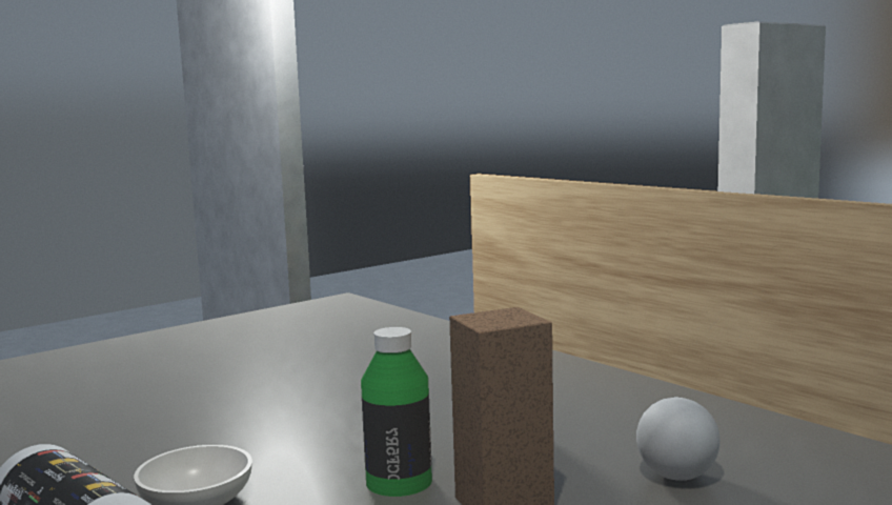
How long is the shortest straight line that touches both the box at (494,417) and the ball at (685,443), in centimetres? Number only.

8.8

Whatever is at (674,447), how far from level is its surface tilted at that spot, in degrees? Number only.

81

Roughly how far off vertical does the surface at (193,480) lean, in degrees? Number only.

55

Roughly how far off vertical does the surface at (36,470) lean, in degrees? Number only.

68

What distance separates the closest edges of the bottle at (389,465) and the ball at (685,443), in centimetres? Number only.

17.0

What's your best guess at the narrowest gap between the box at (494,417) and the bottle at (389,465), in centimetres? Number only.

3.0

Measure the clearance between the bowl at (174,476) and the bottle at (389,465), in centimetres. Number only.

9.1

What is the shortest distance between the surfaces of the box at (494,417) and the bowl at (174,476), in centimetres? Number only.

16.4

